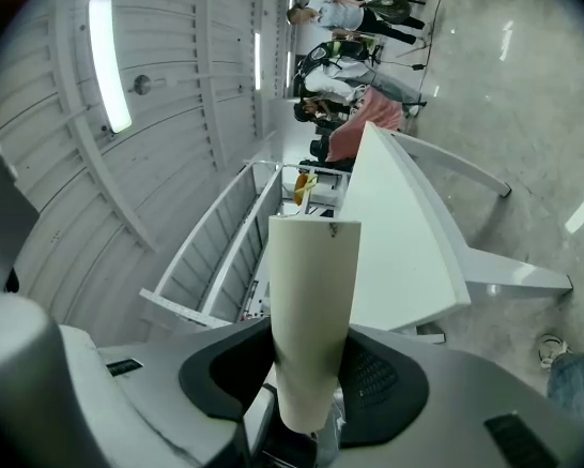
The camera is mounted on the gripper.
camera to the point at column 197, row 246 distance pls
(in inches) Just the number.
49.9
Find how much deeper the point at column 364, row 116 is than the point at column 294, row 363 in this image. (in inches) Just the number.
38.9
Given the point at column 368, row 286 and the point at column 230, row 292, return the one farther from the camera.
point at column 230, row 292
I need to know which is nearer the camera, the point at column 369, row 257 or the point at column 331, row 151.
point at column 369, row 257
